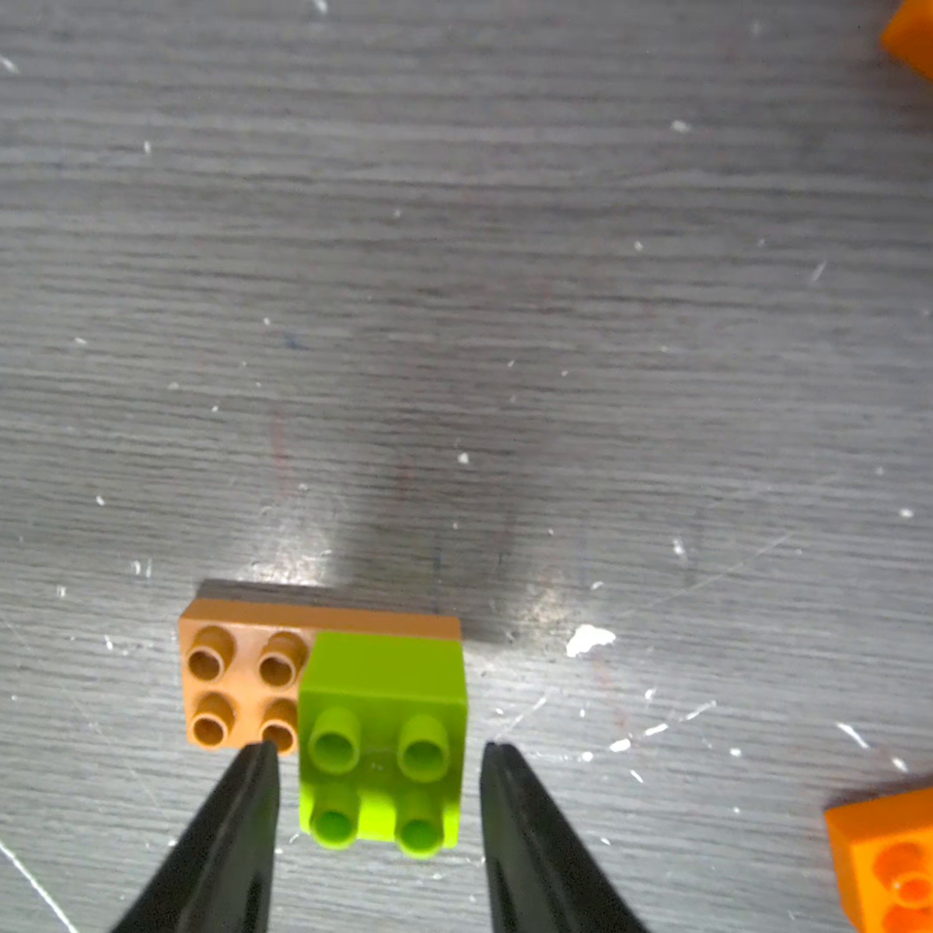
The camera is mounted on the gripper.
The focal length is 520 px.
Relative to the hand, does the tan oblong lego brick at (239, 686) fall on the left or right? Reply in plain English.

Horizontally, the tan oblong lego brick at (239, 686) is offset from the gripper to the left.

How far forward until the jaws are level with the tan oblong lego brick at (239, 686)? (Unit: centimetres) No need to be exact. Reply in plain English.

Only counting the approach direction, the tan oblong lego brick at (239, 686) is forward of the fingertip plane by 2 centimetres.

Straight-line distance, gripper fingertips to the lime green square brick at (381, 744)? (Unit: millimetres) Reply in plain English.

The gap from the gripper tips to the lime green square brick at (381, 744) is around 6 millimetres.

